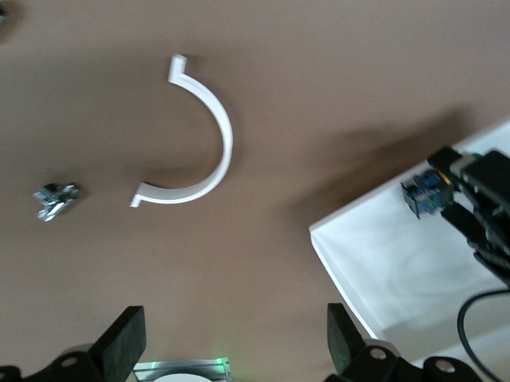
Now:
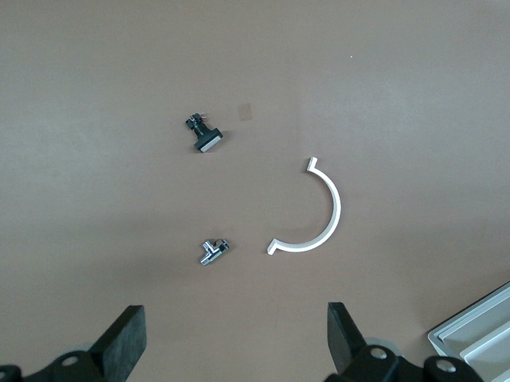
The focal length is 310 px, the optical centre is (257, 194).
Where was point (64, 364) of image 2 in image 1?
on the gripper
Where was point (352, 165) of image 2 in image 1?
[252, 65]
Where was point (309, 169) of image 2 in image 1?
[171, 78]
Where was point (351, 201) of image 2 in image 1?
[252, 127]
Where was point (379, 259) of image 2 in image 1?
[297, 205]
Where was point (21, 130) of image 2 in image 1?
out of view
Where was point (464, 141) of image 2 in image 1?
[457, 15]
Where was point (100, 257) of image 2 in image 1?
out of view
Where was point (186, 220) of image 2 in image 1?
[3, 159]
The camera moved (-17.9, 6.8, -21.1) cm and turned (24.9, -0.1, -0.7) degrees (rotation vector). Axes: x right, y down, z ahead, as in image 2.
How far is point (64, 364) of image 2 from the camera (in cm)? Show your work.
Same point in image 1: it moves with the camera, so can't triangulate
Estimated depth ≈ 10.1 cm
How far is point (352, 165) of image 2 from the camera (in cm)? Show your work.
Same point in image 1: (252, 65)
Lens distortion: small
Without the rotation = (252, 65) rotated by (-24.9, 0.1, 0.7) degrees = (254, 206)
Parallax in x = 254 - 352 = -98 px
Pixels from centre = 254 - 257 = -3 px
Depth = (focal length * move right - pixels from centre * move ahead) / parallax = (310 * (-17.9) - (-3) * (-21.1)) / (-98) = (-5549 - 63.3) / (-98) = -5612.3 / (-98) = 57.3 cm
